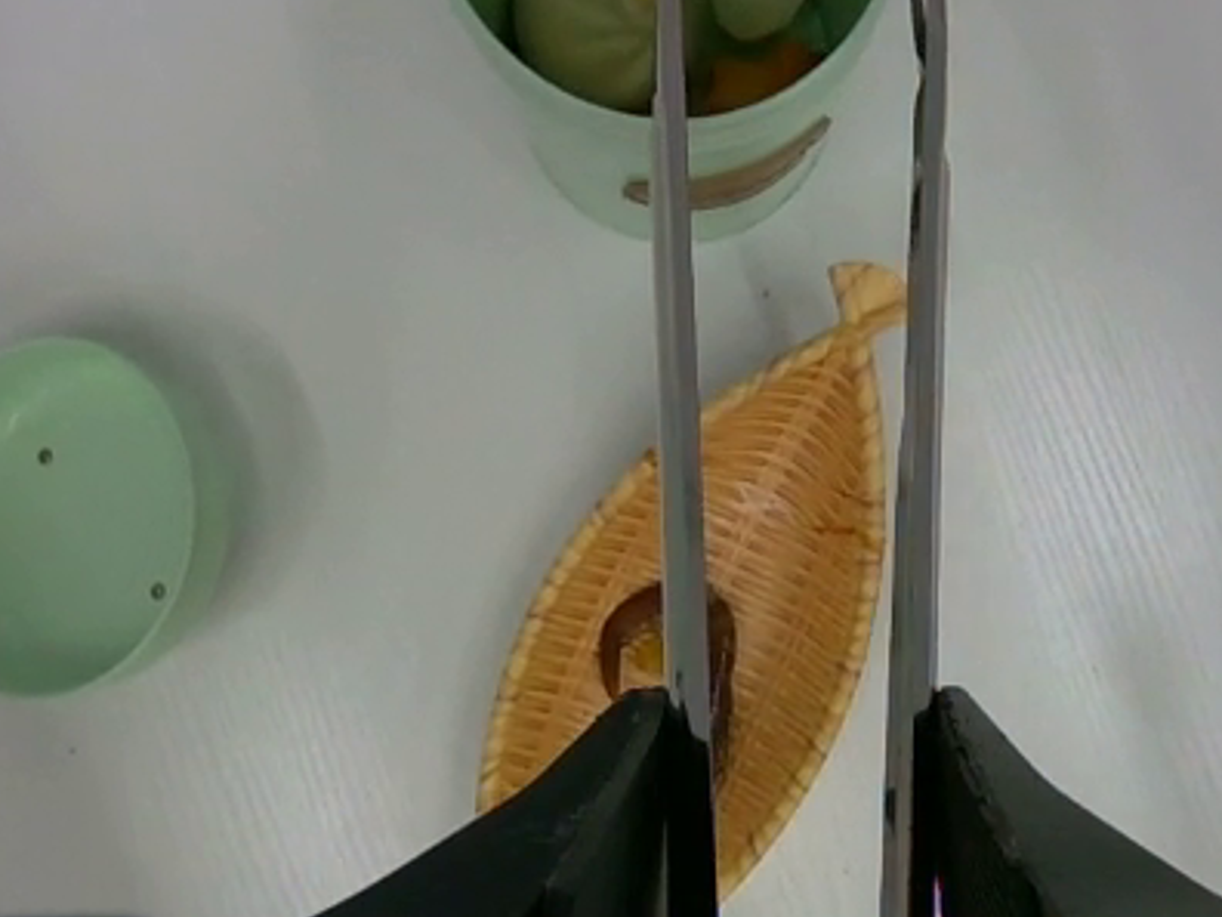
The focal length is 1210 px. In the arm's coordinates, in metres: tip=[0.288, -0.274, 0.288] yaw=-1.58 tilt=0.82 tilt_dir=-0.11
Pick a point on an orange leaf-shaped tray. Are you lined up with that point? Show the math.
Orange leaf-shaped tray: at (794, 486)
Going straight down, the gripper lands at: (728, 574)
Offset right in the image: about 0.023 m
Offset up in the image: about 0.030 m
Image right, in the arm's axes = (cos(yaw), sin(yaw)) = (cos(-1.58), sin(-1.58)) = (-0.009, -1.000)
Image up, in the arm's axes = (-sin(yaw), cos(yaw)) = (1.000, -0.009)
Move = offset right * image right + offset up * image up = 0.023 * (-0.009, -1.000) + 0.030 * (1.000, -0.009) = (0.030, -0.023) m
Target = tip + move = (0.288, -0.274) + (0.030, -0.023) = (0.318, -0.297) m
Distance to move = sqrt(0.030^2 + (-0.023)^2) = 0.038 m
Lined up (within 0.02 m)? 0.038 >= 0.02, so no
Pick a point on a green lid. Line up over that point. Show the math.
Green lid: at (63, 544)
Going straight down, the gripper lands at: (728, 574)
Offset right in the image: about -0.222 m
Offset up in the image: about 0.014 m
Image right, in the arm's axes = (cos(yaw), sin(yaw)) = (cos(-1.58), sin(-1.58)) = (-0.009, -1.000)
Image up, in the arm's axes = (-sin(yaw), cos(yaw)) = (1.000, -0.009)
Move = offset right * image right + offset up * image up = -0.222 * (-0.009, -1.000) + 0.014 * (1.000, -0.009) = (0.016, 0.222) m
Target = tip + move = (0.288, -0.274) + (0.016, 0.222) = (0.304, -0.052) m
Distance to move = sqrt(0.016^2 + 0.222^2) = 0.223 m
Already lined up (within 0.02 m)? 0.223 >= 0.02, so no
